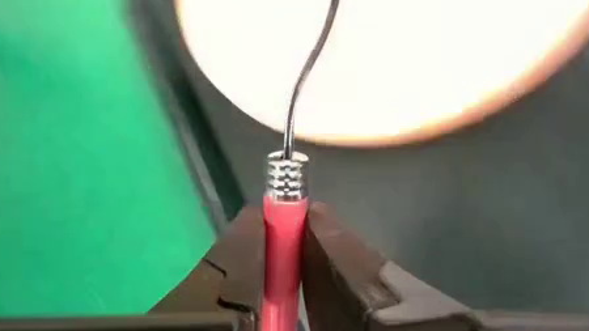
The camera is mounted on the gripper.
[request] How far from the camera would you say point (568,301) is?
[reply] Around 21.1 centimetres
[request] Tell me the distance from the viewpoint to point (543,195).
[reply] Around 22.2 centimetres
[request] Compared with point (241,192), is point (521,15) closer to the camera? Answer yes or no.
[reply] Yes
